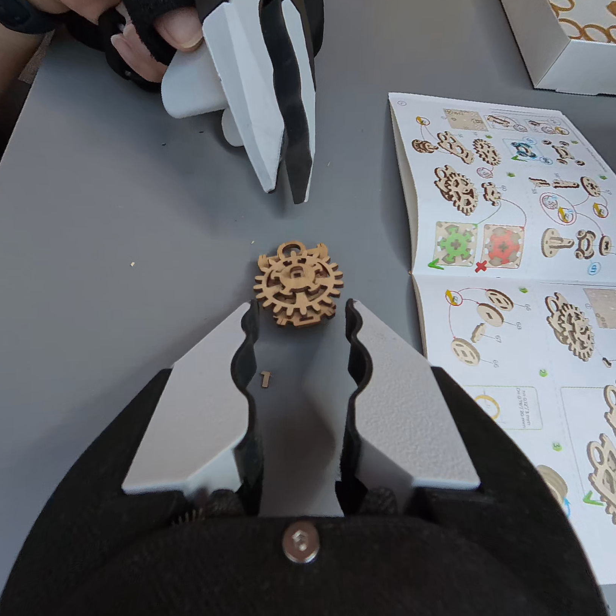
1. Depth of the light wooden gear assembly seen at column 298, row 284 from the viewer, in millimeters? Tell me briefly.
147 mm, roughly.
2. Measure how much further back the open instruction booklet seen at column 514, row 280 is relative to the surface at column 251, row 559. Use millimeters. Tell me briefly.
About 143 mm.
3. The surface at column 596, row 196 closer than 500 mm to the lens?
Yes
4. How far is the surface at column 508, row 432 from me, looking through this camera, in millimeters? Tell me briefly.
Roughly 152 mm.
5. What's nearer the camera in this picture, the surface at column 514, row 496 or the grey table seen at column 100, row 240? Answer in a sentence.
The surface at column 514, row 496 is closer to the camera.
6. Please give distance of the open instruction booklet seen at column 514, row 280 from the grey table seen at column 100, row 240. Use millimeters. Answer in a sentence.
I get 241 mm.
7. I want to know how far the surface at column 549, row 525 is from the camera. Use millimeters. Tell me briefly.
Roughly 53 mm from the viewpoint.
8. Find the distance between the surface at column 186, row 394 and the camera. Use millimeters. Tell me briefly.
Approximately 82 mm.
